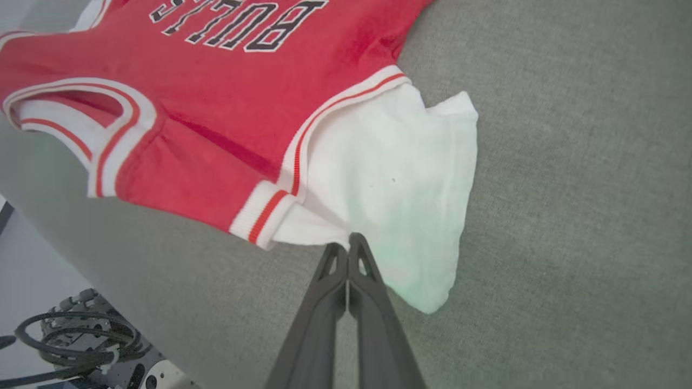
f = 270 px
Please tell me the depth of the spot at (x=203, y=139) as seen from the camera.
~164 mm

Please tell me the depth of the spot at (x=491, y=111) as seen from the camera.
~165 mm

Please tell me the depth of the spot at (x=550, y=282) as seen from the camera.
~139 mm

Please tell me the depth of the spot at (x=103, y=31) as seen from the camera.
~233 mm

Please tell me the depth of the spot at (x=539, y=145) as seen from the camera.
~154 mm

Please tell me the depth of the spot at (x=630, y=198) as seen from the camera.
~138 mm

